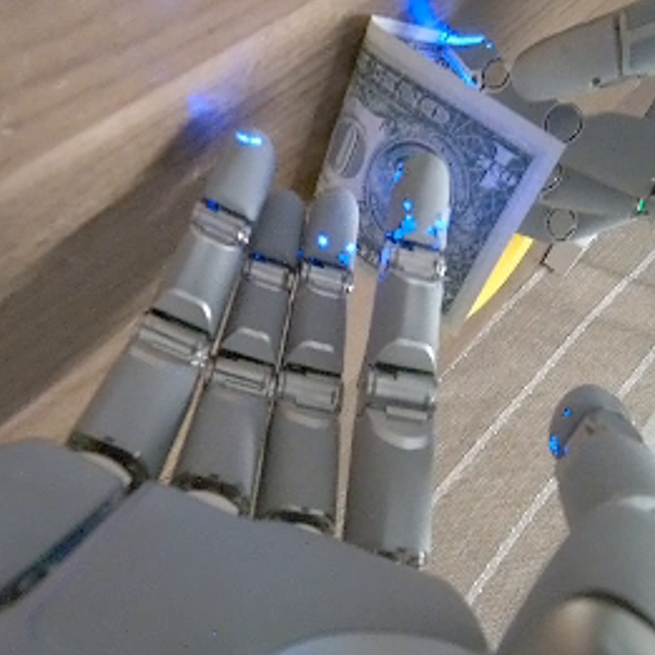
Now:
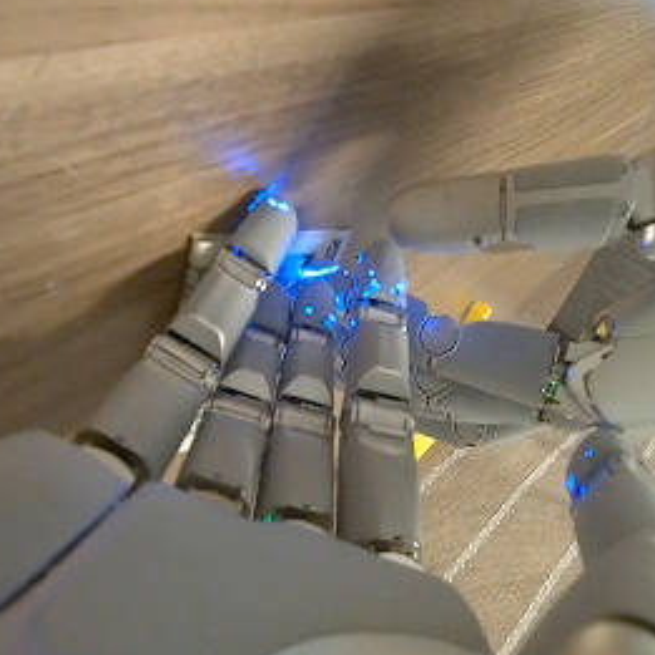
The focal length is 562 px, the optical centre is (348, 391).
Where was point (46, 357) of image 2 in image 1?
hidden
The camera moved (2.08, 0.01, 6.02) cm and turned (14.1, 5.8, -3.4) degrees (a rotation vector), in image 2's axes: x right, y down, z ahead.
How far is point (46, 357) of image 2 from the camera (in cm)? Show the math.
Match in image 1: hidden, so can't triangulate
Depth ≈ 13.5 cm
